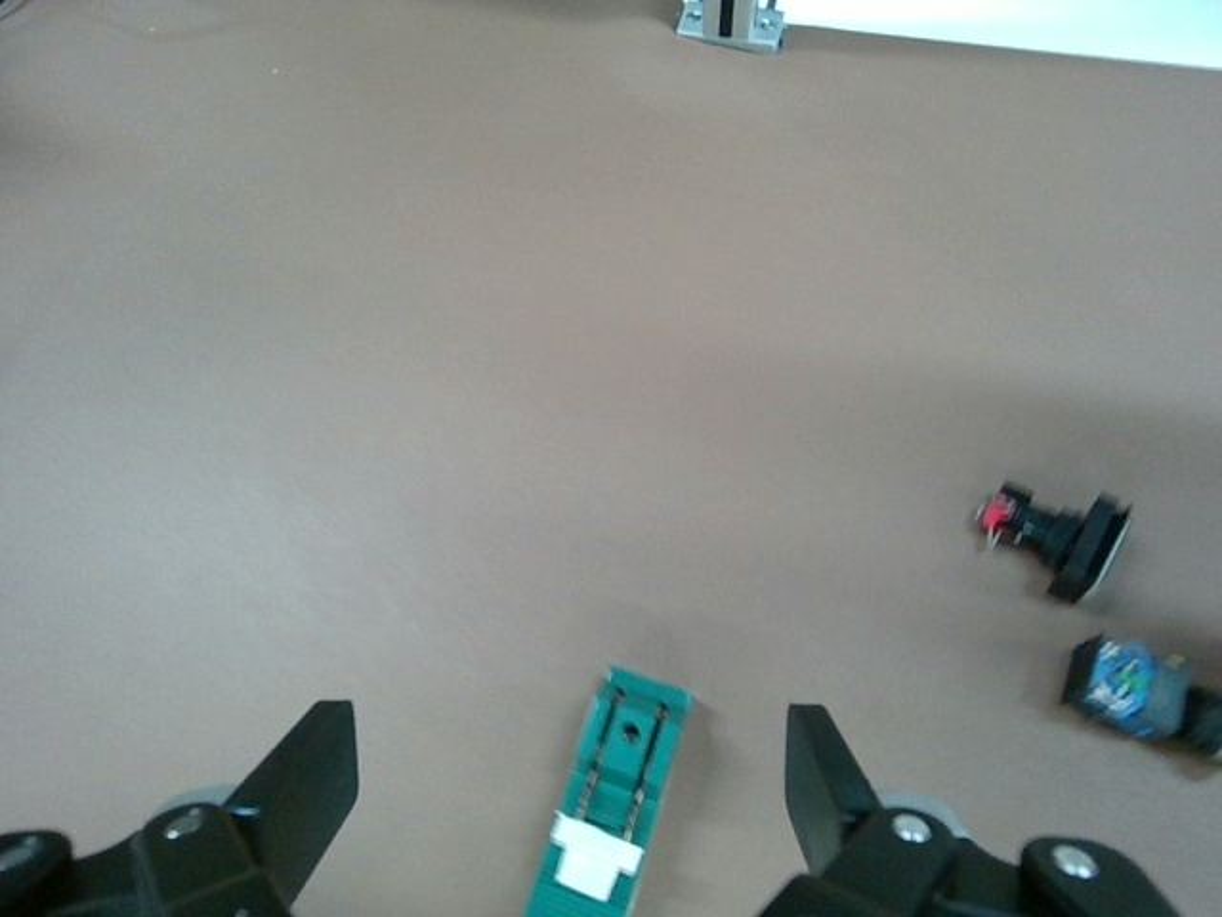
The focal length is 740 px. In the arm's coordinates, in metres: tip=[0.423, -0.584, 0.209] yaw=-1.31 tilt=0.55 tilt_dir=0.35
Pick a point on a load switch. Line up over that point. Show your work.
Load switch: pixel (611, 803)
Where the gripper would land: (620, 786)
Offset right in the image ≈ -0.004 m
Offset up in the image ≈ -0.006 m
Image right, in the arm's axes = (cos(yaw), sin(yaw)) = (cos(-1.31), sin(-1.31)) = (0.258, -0.966)
Image up, in the arm's axes = (-sin(yaw), cos(yaw)) = (0.966, 0.258)
Move = offset right × image right + offset up × image up = -0.004 × (0.258, -0.966) + (-0.006) × (0.966, 0.258) = (-0.007, 0.002) m
New position = tip + move = (0.423, -0.584) + (-0.007, 0.002) = (0.416, -0.582) m
Distance to move = √((-0.007)² + 0.002²) = 0.007 m
Lined up before the move (within 0.02 m)? 0.007 < 0.02, so yes
